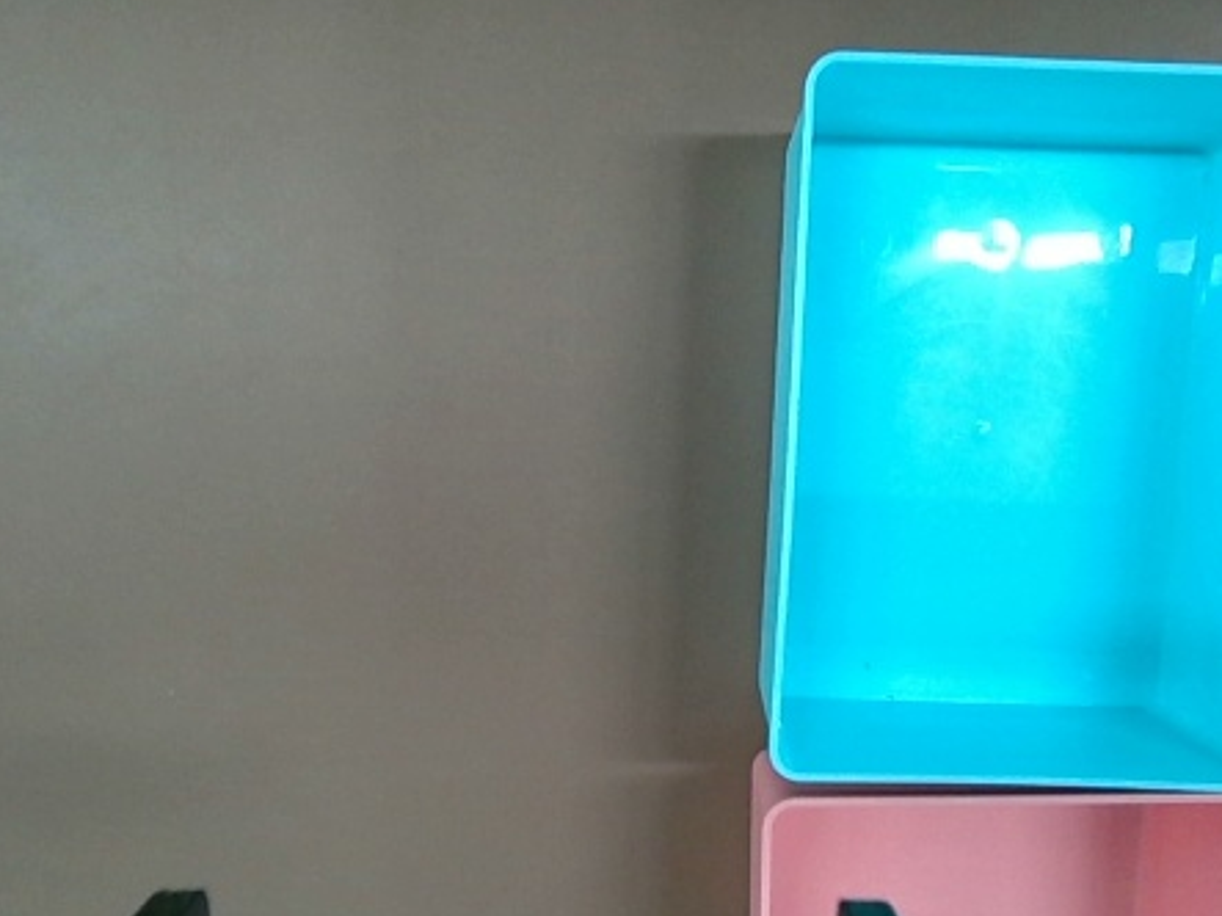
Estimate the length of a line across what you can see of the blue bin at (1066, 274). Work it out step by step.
Actual size ~ 32.0 cm
Opposite edges: (1043, 785), (1081, 65)
Size in pixels = sqrt((1081 - 1043)**2 + (785 - 65)**2) = 721 px
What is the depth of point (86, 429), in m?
0.56
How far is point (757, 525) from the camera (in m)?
0.57
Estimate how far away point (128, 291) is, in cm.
55.5
